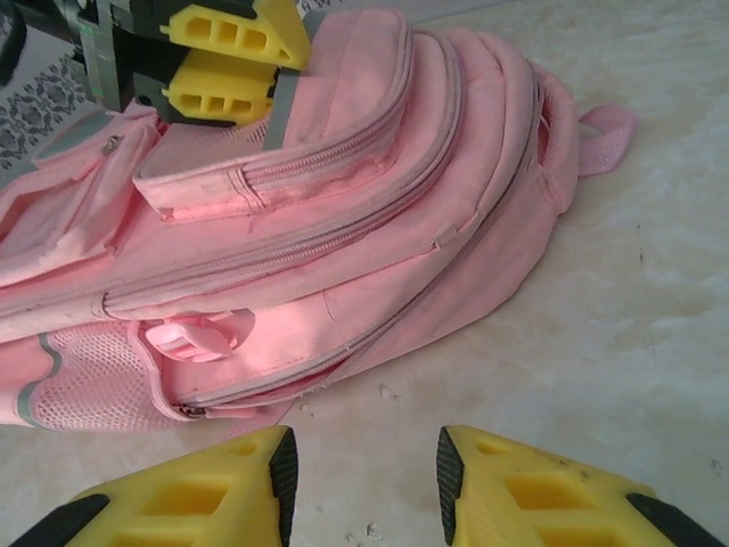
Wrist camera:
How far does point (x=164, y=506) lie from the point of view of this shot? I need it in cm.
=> About 6.9 cm.
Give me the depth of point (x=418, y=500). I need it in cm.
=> About 21.5 cm.
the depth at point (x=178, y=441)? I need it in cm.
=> About 28.9 cm.
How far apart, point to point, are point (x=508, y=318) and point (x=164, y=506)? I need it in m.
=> About 0.222 m.
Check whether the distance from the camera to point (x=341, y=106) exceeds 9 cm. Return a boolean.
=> True
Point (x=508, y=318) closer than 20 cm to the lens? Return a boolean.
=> False
